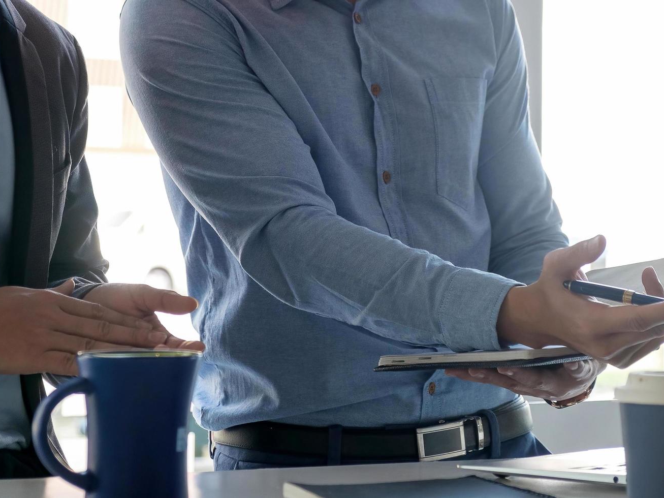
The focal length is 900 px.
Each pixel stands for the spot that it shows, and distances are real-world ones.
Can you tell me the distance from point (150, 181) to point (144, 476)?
1595 millimetres

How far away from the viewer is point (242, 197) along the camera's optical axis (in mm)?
1281

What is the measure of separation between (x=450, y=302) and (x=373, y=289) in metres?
0.11

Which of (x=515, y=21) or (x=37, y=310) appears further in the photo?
(x=515, y=21)

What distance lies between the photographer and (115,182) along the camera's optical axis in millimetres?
2187

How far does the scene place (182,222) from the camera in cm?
152

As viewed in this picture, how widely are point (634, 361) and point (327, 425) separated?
1.54 feet

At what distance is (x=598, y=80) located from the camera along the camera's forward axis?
8.35 feet

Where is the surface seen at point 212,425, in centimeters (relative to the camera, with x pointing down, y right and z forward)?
(28, -19, 143)

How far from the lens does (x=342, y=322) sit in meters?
1.38

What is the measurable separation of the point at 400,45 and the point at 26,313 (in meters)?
0.81

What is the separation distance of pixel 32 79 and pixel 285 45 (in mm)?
398

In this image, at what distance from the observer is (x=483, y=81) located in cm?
160

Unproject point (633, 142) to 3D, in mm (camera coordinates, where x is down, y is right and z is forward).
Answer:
(-308, 869, 2585)

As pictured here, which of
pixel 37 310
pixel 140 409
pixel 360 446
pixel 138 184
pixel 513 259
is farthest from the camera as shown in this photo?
pixel 138 184

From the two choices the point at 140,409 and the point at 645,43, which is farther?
the point at 645,43

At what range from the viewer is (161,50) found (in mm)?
1383

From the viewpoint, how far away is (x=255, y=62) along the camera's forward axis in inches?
55.6

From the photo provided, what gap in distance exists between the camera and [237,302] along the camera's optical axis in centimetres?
140

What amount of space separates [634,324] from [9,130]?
2.85 feet

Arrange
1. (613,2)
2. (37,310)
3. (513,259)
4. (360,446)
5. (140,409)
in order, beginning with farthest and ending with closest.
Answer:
(613,2), (513,259), (360,446), (37,310), (140,409)

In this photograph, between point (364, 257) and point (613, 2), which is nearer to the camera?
point (364, 257)

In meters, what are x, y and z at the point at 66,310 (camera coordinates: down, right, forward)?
(0.07, -0.31, 1.05)
